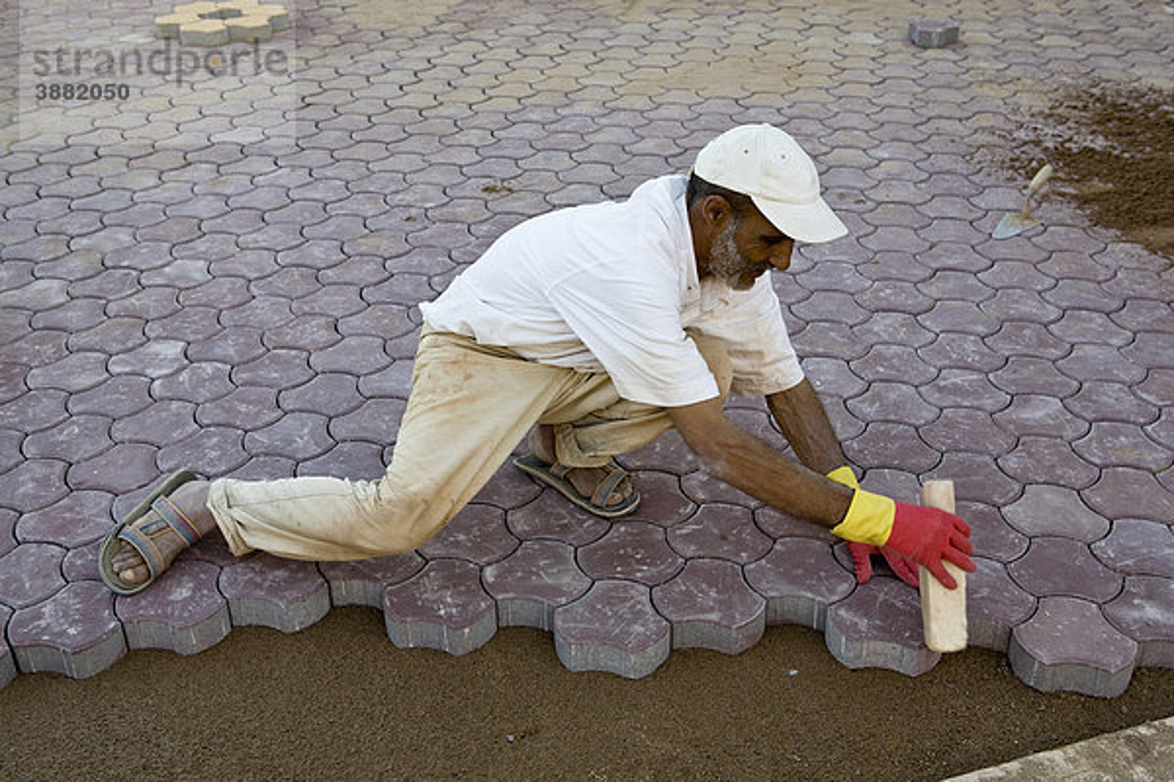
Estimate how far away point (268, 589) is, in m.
2.94
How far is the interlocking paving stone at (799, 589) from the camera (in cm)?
296.3
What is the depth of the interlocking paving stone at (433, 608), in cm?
288.7
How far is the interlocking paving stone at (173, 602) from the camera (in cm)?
286.7
